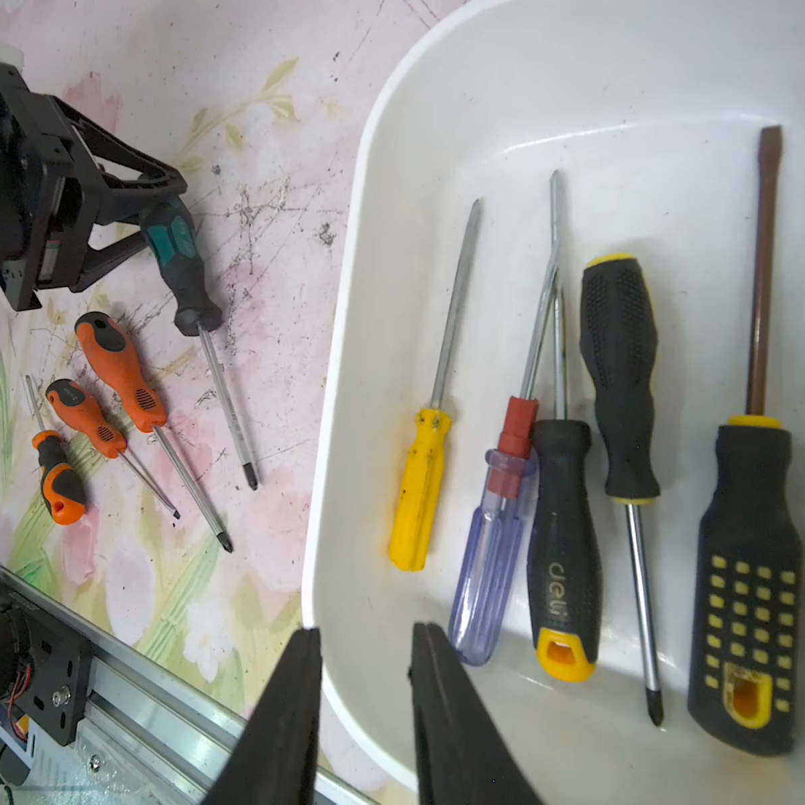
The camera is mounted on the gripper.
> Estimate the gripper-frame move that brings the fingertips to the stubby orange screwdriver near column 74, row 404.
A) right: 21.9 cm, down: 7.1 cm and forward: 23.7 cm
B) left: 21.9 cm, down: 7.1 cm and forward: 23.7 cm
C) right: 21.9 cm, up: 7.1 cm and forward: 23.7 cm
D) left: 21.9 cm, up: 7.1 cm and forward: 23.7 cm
B) left: 21.9 cm, down: 7.1 cm and forward: 23.7 cm
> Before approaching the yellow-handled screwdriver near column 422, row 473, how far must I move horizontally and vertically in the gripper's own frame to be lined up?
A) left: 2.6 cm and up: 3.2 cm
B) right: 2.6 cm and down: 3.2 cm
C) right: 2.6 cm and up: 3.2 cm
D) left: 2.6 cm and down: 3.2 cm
B) right: 2.6 cm and down: 3.2 cm
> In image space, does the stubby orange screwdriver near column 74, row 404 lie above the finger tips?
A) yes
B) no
A) yes
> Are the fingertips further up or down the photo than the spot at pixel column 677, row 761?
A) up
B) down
A) up
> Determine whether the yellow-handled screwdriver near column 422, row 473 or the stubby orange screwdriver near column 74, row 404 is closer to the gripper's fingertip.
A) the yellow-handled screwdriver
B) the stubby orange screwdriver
A) the yellow-handled screwdriver
